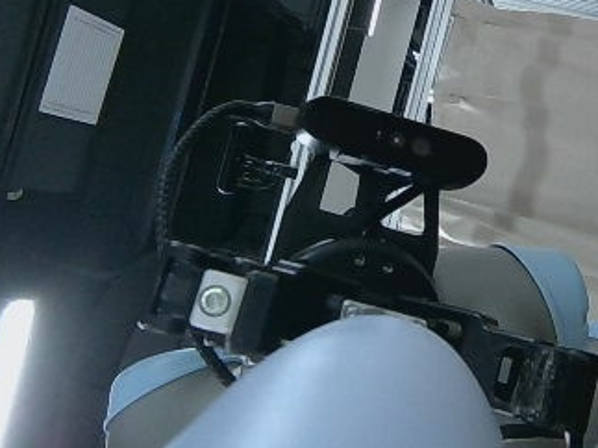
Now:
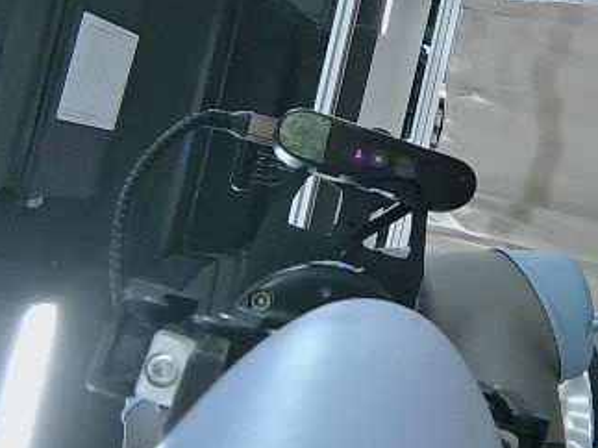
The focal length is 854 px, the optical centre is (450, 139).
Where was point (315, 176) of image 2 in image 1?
moved
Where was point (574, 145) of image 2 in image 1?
[560, 155]
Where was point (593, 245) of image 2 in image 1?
[576, 255]
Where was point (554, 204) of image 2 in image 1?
[538, 214]
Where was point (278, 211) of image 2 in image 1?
moved
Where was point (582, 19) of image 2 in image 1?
[571, 31]
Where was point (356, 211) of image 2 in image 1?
moved
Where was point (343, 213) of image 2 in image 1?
moved
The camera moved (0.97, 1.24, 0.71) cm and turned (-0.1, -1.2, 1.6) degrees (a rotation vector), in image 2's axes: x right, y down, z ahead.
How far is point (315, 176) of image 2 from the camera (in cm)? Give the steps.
Match in image 1: it moved, so can't triangulate
Depth ≈ 38.7 cm
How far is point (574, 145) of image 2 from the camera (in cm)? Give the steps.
Match in image 1: (560, 155)
Lens distortion: small
With the camera's turn undone = (560, 155) rotated by (0.1, 1.2, -1.6) degrees = (579, 150)
Shift in x = 579 - 574 = 5 px, too small to triangulate
Depth ≈ 200.3 cm
